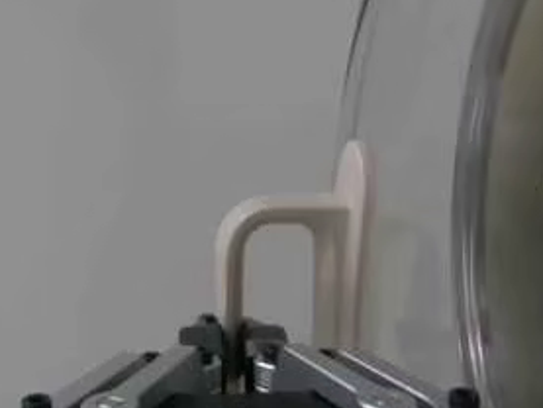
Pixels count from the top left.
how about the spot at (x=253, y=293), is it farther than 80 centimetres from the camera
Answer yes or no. No.
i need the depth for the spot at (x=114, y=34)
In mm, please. 518
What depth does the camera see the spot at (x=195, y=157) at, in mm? 532
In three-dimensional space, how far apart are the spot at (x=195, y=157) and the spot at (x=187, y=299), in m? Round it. 0.12
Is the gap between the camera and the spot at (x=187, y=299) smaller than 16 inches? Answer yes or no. No.
